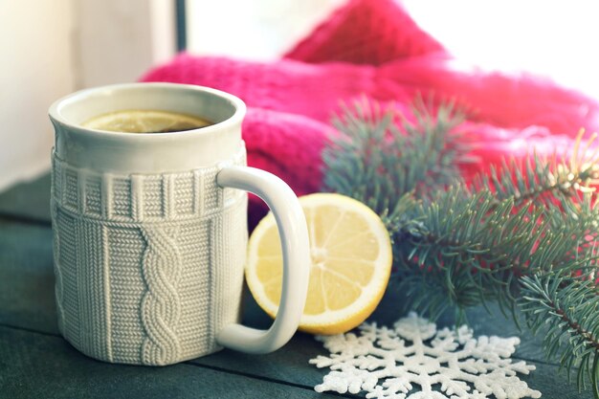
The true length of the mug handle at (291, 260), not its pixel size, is 8 centimetres.
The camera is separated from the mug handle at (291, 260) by 49 centimetres.
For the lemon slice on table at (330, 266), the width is 7 centimetres.
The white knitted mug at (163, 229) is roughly 11 centimetres across.
